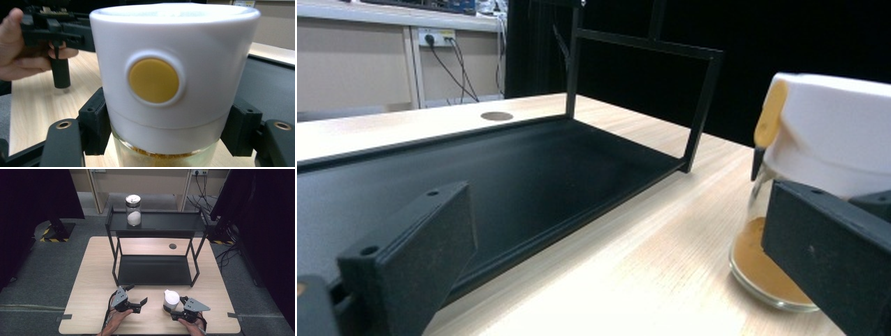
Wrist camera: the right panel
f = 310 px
Operator: Measure how much further back the spot at pixel (x=331, y=39) is relative to the spot at pixel (x=456, y=296).
Robot: 105.0 cm.
Operator: For the spot at pixel (x=434, y=35) and the jar seen at (x=822, y=133), which is farther from the camera?
Robot: The spot at pixel (x=434, y=35).
Operator: How far does the camera sit from the spot at pixel (x=617, y=189)?
Robot: 29.0 cm.
